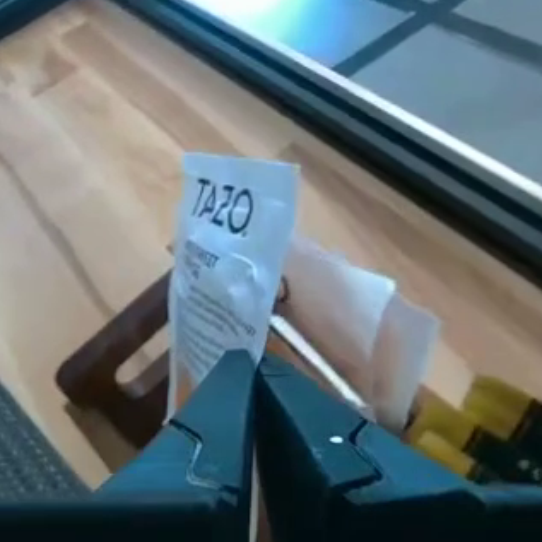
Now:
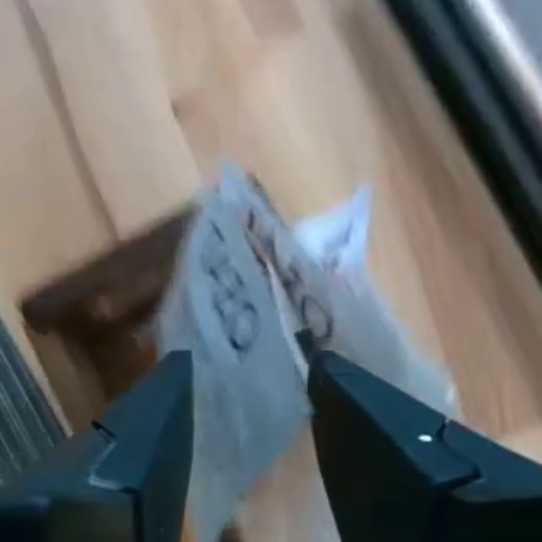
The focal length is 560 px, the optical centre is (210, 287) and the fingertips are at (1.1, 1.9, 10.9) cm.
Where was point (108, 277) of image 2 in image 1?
[123, 333]
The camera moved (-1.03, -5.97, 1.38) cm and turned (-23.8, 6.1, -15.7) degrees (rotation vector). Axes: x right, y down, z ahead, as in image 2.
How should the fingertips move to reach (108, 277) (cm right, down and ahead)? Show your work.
In image 1: (123, 333)
Lens distortion: small
Without the rotation = (123, 333) rotated by (23.8, -6.1, 15.7) degrees = (77, 57)
Shift in y = 57 - 277 = -220 px
Pixels from centre = 57 - 287 = -230 px
Depth = (focal length * move down - pixels from centre * move ahead) / shift = (560 * (-5.97) - (-230) * 1.38) / (-220) = (-3343.2 - (-317.4)) / (-220) = -3025.8 / (-220) = 13.8 cm
Right of the camera = (x - centre x) * depth / focal length = (108 - 210) * 13.8 / 560 = -2.5 cm
Down from the camera = (y - centre y) * depth / focal length = (277 - 287) * 13.8 / 560 = -0.2 cm
Offset = (right, down, depth) - fingertips = (-2.5, -0.2, 13.8) - (1.1, 1.9, 10.9) = (-3.6, -2.1, 2.9) cm
Between the fingers? no
